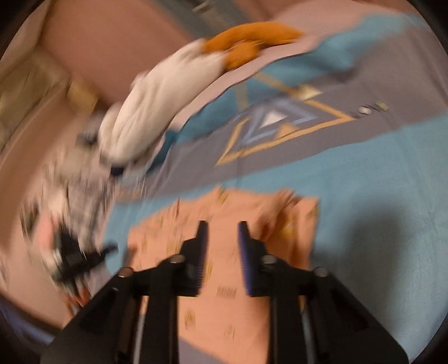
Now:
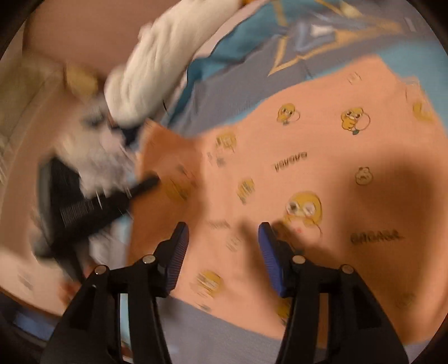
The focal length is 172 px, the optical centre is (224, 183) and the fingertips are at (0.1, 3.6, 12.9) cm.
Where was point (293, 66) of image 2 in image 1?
[234, 163]
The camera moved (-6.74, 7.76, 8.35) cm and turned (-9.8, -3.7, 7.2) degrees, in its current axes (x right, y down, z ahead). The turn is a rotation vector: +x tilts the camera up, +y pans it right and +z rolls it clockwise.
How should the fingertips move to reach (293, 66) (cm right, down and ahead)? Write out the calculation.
Same point in image 1: (234, 163)
Lens distortion: too large to triangulate
Estimated depth ≈ 18.4 cm
Right of the camera ≈ 9.4 cm
Down from the camera ≈ -16.1 cm
Offset = (right, down, depth) − fingertips = (9.4, -16.1, 18.4) − (0.1, 3.6, 12.9) = (9.3, -19.7, 5.5) cm
Would the fingertips close on that exact spot? no
